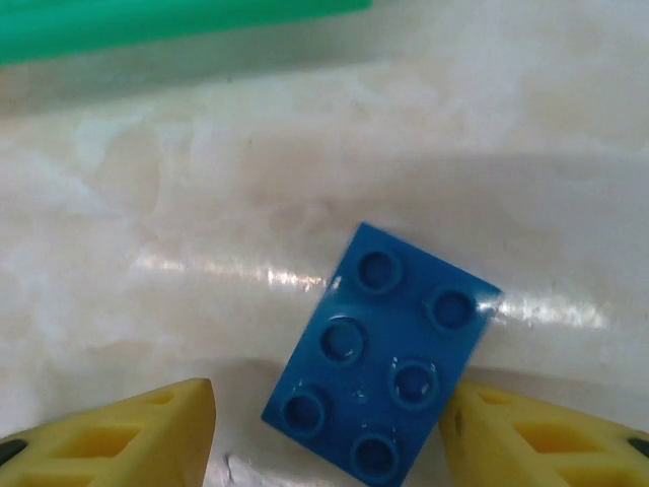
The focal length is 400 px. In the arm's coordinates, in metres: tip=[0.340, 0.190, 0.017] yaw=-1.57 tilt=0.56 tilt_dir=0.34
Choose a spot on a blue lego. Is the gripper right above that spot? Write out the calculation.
Blue lego: at (390, 350)
Going straight down, the gripper lands at: (327, 398)
Error right in the picture ≈ 0.015 m
Error up in the picture ≈ 0.013 m
Picture right, in the arm's axes = (cos(yaw), sin(yaw)) = (cos(-1.57), sin(-1.57)) = (0.001, -1.000)
Picture up, in the arm's axes = (-sin(yaw), cos(yaw)) = (1.000, 0.001)
Move = error right * picture right + error up * picture up = 0.015 * (0.001, -1.000) + 0.013 * (1.000, 0.001) = (0.013, -0.015) m
New position = tip + move = (0.340, 0.190) + (0.013, -0.015) = (0.353, 0.175) m
Length of the move = sqrt(0.013^2 + (-0.015)^2) = 0.01985 m
Lined up (within 0.02 m)? 0.01985 < 0.02, so yes
